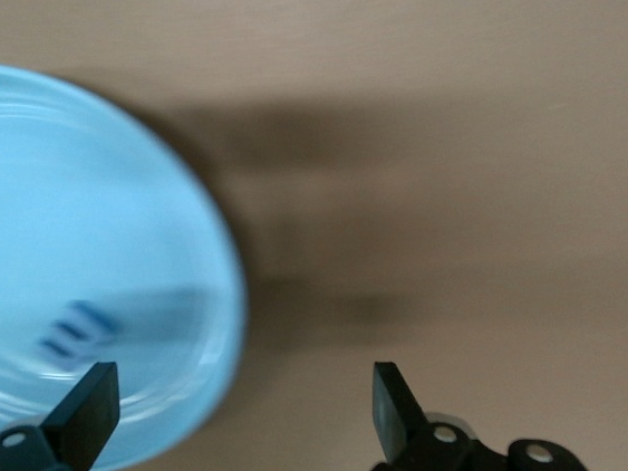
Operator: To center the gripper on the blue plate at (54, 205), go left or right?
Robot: For the blue plate at (54, 205), it's left.
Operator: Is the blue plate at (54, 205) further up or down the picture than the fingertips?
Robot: The blue plate at (54, 205) is further up in the picture.
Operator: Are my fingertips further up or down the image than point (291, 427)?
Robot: The fingertips are further up in the image.
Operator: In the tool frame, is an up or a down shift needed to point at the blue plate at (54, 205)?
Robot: Move the gripper up.
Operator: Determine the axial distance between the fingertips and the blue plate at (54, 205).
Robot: Still 3.2 centimeters.
